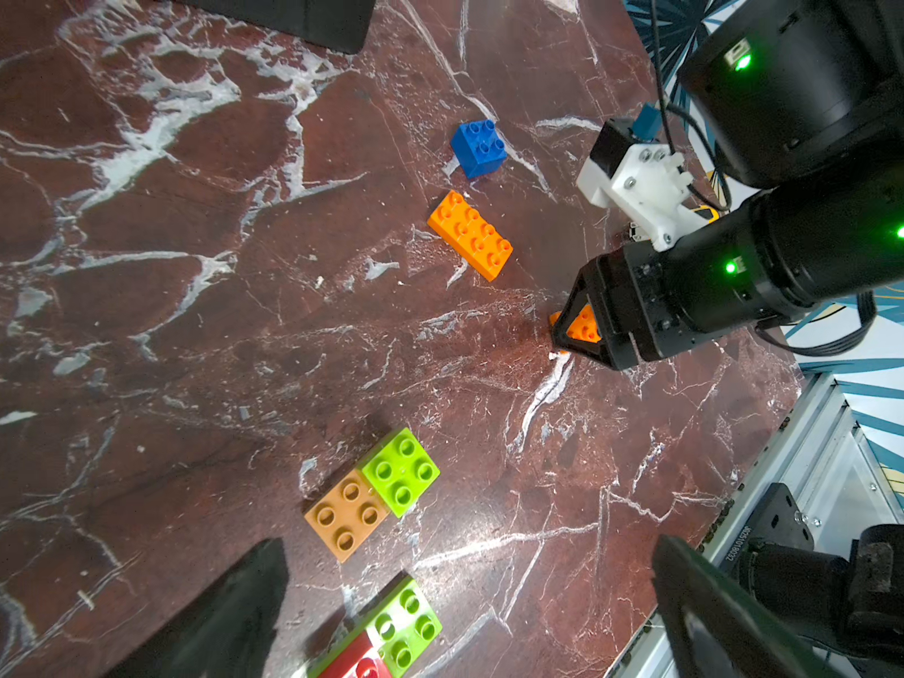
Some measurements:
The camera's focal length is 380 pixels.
Report the blue square brick at (479, 148)'s offset above or below the gripper's aim line in the gripper frame. I need it in centimeters.
Up: 7.8 cm.

To get my fingers lined up with the tan brick at (346, 515), which way and how far do I move sideways? I need it in centimeters.
Left: 6.5 cm.

From fingertips to the lime green brick at (403, 473), what's the distance? I need it in centimeters.
About 11.6 cm.

